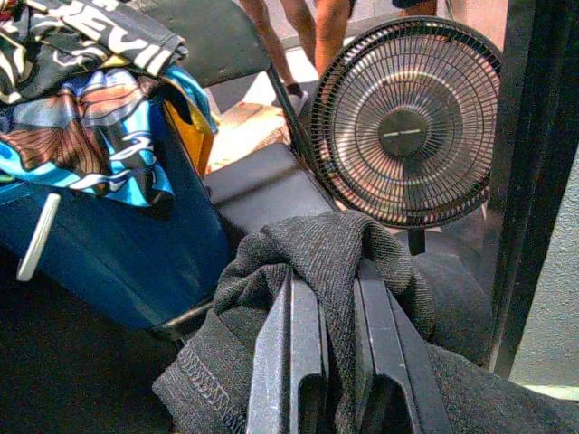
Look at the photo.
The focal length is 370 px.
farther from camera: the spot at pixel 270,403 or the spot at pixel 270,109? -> spot at pixel 270,109
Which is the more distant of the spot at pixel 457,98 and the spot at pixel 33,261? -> spot at pixel 457,98
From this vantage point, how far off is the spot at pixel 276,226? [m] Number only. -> 0.110
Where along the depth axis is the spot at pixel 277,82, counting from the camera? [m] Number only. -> 0.694
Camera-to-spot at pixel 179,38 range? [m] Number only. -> 0.450
